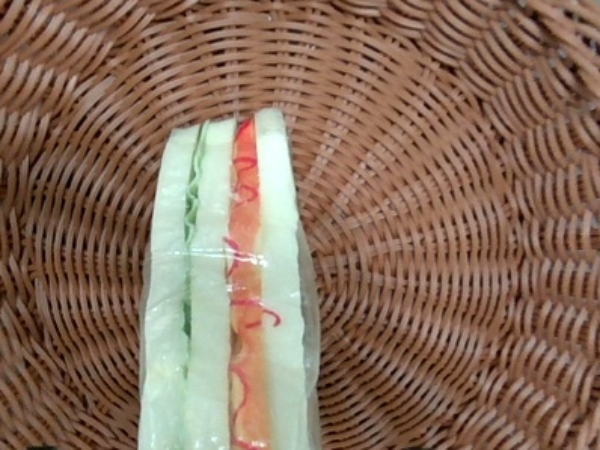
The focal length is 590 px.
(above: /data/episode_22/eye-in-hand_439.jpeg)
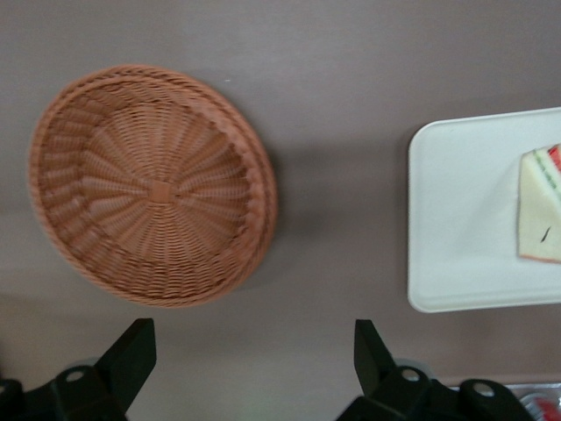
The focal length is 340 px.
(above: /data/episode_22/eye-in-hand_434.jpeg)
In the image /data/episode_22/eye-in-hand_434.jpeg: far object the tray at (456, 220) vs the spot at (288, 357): the spot at (288, 357)
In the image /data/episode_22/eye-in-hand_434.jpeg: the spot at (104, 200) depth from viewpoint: 44cm
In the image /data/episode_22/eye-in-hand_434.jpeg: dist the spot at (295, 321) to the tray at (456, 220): 27cm
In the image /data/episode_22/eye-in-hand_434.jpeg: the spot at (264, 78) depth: 40cm
